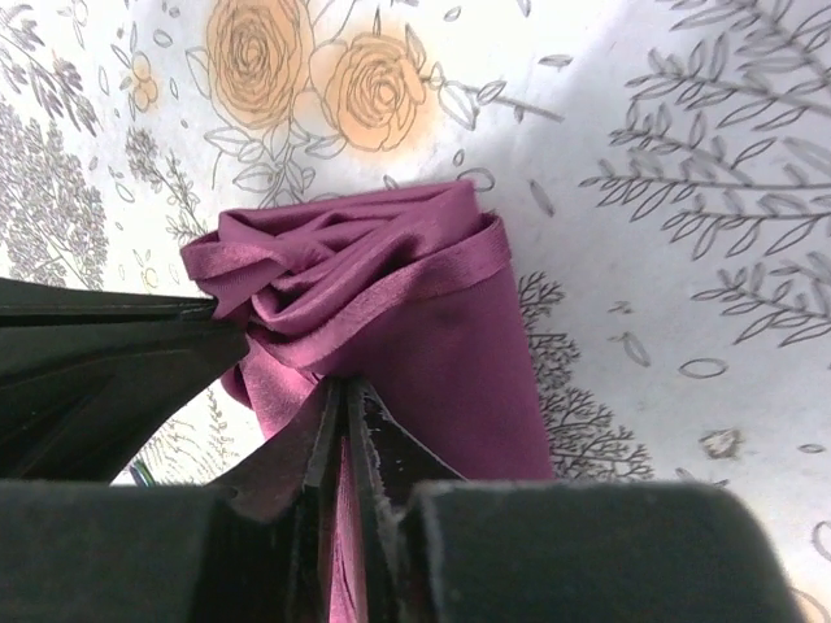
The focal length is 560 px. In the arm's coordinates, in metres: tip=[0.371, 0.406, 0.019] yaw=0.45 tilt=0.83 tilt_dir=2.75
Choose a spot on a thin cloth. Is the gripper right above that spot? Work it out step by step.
Thin cloth: at (362, 282)
Where the gripper would land: (369, 372)
Error right in the image ~ 0.017 m
Error up in the image ~ 0.034 m
Image right, in the arm's axes = (cos(yaw), sin(yaw)) = (cos(0.45), sin(0.45)) = (0.900, 0.435)
Image up, in the arm's axes = (-sin(yaw), cos(yaw)) = (-0.435, 0.900)
Move = error right * image right + error up * image up = 0.017 * (0.900, 0.435) + 0.034 * (-0.435, 0.900) = (0.001, 0.038) m
Goal = tip + move = (0.371, 0.406) + (0.001, 0.038) = (0.372, 0.444) m
Distance to move = sqrt(0.001**2 + 0.038**2) = 0.038 m
Lined up (within 0.02 m)? 0.038 >= 0.02, so no
